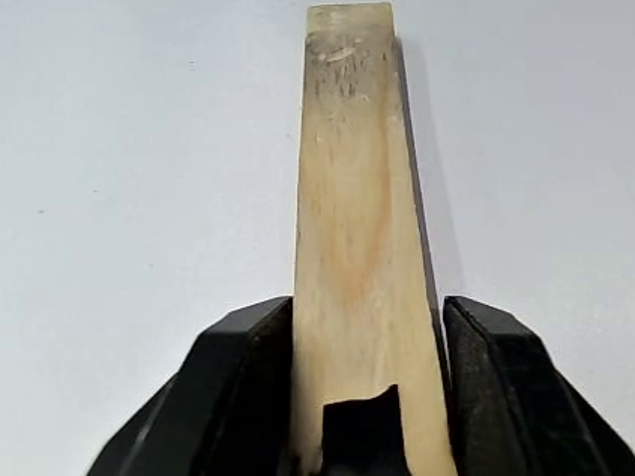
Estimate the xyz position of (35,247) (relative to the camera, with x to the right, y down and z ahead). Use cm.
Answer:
(-6.9, 0.3, 12.4)

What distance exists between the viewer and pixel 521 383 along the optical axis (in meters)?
0.06

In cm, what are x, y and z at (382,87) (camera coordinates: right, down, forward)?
(1.6, -3.7, 11.5)

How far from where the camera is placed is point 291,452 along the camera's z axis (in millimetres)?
78

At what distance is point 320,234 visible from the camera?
0.10 metres

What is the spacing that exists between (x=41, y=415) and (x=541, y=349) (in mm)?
101

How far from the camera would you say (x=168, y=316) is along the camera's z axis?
0.11 m

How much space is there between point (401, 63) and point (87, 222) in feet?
0.32

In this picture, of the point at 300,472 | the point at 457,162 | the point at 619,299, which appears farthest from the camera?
the point at 457,162

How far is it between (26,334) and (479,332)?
0.330 feet

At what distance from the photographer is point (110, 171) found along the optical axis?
0.13 m

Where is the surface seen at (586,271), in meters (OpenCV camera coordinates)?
(0.065, 0.008, 0.102)

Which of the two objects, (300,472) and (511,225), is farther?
(511,225)

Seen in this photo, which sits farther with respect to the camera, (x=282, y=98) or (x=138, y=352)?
(x=282, y=98)

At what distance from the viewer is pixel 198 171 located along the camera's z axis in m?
0.13

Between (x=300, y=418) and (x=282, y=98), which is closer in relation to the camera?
(x=300, y=418)

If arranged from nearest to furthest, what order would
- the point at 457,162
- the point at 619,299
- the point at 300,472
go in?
the point at 300,472 → the point at 619,299 → the point at 457,162

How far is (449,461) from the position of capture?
71 millimetres

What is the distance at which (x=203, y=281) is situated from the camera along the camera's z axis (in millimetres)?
115

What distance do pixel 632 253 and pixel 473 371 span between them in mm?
62

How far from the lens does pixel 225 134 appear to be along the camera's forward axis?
0.14 m

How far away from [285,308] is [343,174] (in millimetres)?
35

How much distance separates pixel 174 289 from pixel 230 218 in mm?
23
